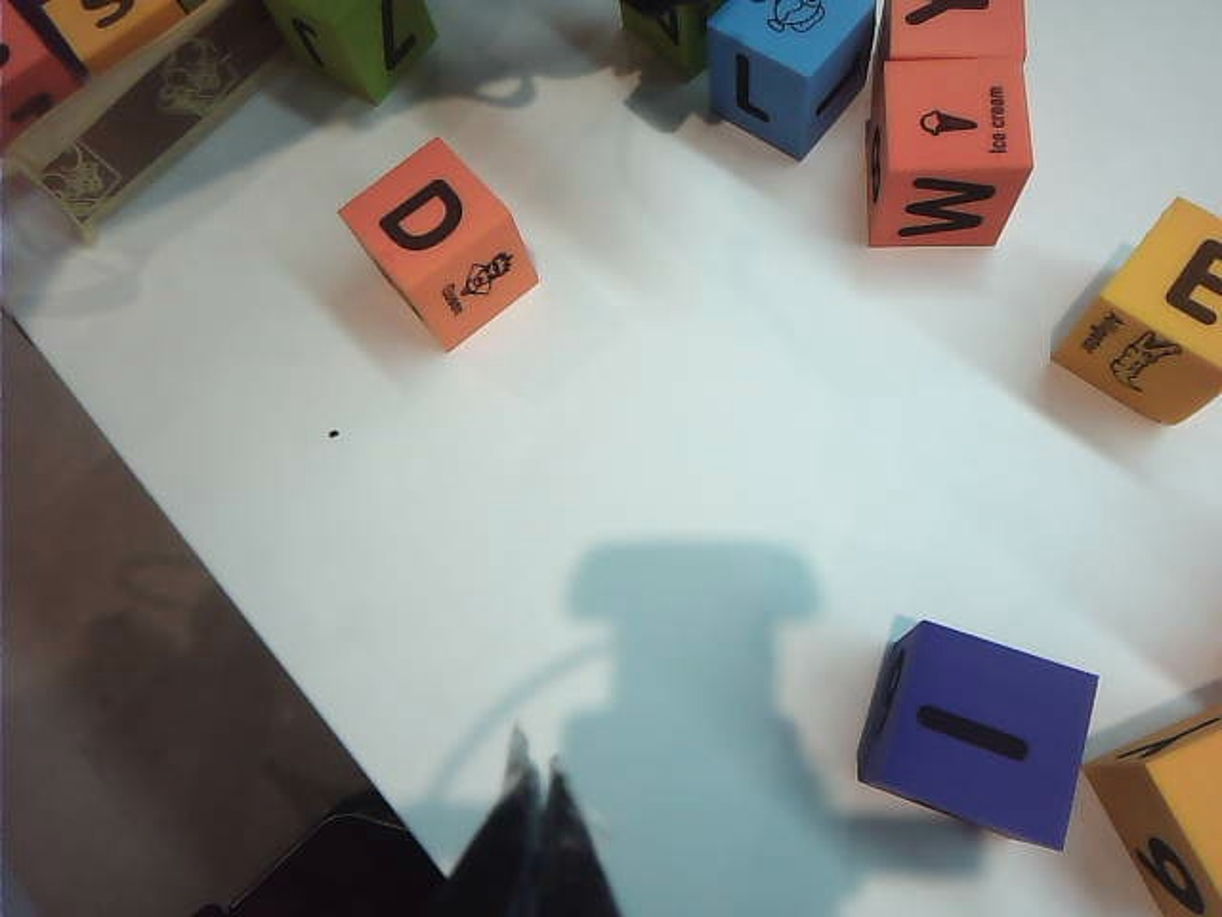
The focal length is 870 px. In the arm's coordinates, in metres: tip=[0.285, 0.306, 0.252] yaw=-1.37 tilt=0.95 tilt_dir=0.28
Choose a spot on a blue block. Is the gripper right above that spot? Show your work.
Blue block: pixel (978, 725)
Where the gripper would land: (669, 810)
Offset right in the picture ≈ 0.093 m
Offset up in the picture ≈ 0.025 m
Picture right, in the arm's axes = (cos(yaw), sin(yaw)) = (cos(-1.37), sin(-1.37)) = (0.199, -0.980)
Picture up, in the arm's axes = (-sin(yaw), cos(yaw)) = (0.980, 0.199)
Move = offset right × picture right + offset up × picture up = 0.093 × (0.199, -0.980) + 0.025 × (0.980, 0.199) = (0.043, -0.086) m
Target = tip + move = (0.285, 0.306) + (0.043, -0.086) = (0.328, 0.220) m
Length of the move = √(0.043² + (-0.086)²) = 0.096 m
Lined up (within 0.02 m)? 0.096 ≥ 0.02, so no
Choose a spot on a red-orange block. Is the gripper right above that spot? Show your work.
Red-orange block: pixel (440, 234)
Where the gripper would land: (669, 810)
Offset right in the picture ≈ -0.085 m
Offset up in the picture ≈ 0.201 m
Picture right, in the arm's axes = (cos(yaw), sin(yaw)) = (cos(-1.37), sin(-1.37)) = (0.199, -0.980)
Picture up, in the arm's axes = (-sin(yaw), cos(yaw)) = (0.980, 0.199)
Move = offset right × picture right + offset up × picture up = -0.085 × (0.199, -0.980) + 0.201 × (0.980, 0.199) = (0.180, 0.123) m
Target = tip + move = (0.285, 0.306) + (0.180, 0.123) = (0.465, 0.429) m
Length of the move = √(0.180² + 0.123²) = 0.218 m
Lined up (within 0.02 m)? 0.218 ≥ 0.02, so no
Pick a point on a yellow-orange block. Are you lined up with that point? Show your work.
Yellow-orange block: pixel (1156, 784)
Where the gripper would land: (669, 810)
Offset right in the picture ≈ 0.140 m
Offset up in the picture ≈ 0.010 m
Picture right, in the arm's axes = (cos(yaw), sin(yaw)) = (cos(-1.37), sin(-1.37)) = (0.199, -0.980)
Picture up, in the arm's axes = (-sin(yaw), cos(yaw)) = (0.980, 0.199)
Move = offset right × picture right + offset up × picture up = 0.140 × (0.199, -0.980) + 0.010 × (0.980, 0.199) = (0.038, -0.135) m
Target = tip + move = (0.285, 0.306) + (0.038, -0.135) = (0.323, 0.171) m
Length of the move = √(0.038² + (-0.135)²) = 0.140 m
Lined up (within 0.02 m)? 0.140 ≥ 0.02, so no
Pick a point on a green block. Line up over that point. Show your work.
Green block: pixel (363, 42)
Where the gripper would land: (669, 810)
Offset right in the picture ≈ -0.137 m
Offset up in the picture ≈ 0.319 m
Picture right, in the arm's axes = (cos(yaw), sin(yaw)) = (cos(-1.37), sin(-1.37)) = (0.199, -0.980)
Picture up, in the arm's axes = (-sin(yaw), cos(yaw)) = (0.980, 0.199)
Move = offset right × picture right + offset up × picture up = -0.137 × (0.199, -0.980) + 0.319 × (0.980, 0.199) = (0.285, 0.198) m
Target = tip + move = (0.285, 0.306) + (0.285, 0.198) = (0.570, 0.504) m
Length of the move = √(0.285² + 0.198²) = 0.347 m
Lined up before moving (within 0.02 m)? 0.347 ≥ 0.02, so no
